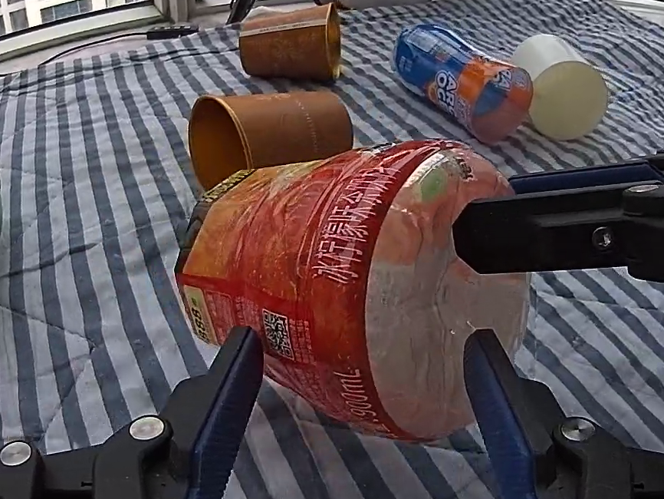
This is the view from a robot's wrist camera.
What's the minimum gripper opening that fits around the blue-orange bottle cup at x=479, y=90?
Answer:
I'd put it at 5.7 centimetres.
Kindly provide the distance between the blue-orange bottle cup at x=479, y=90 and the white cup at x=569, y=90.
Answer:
That's roughly 9.0 centimetres.
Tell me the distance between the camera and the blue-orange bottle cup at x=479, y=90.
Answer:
The depth is 32.8 centimetres.
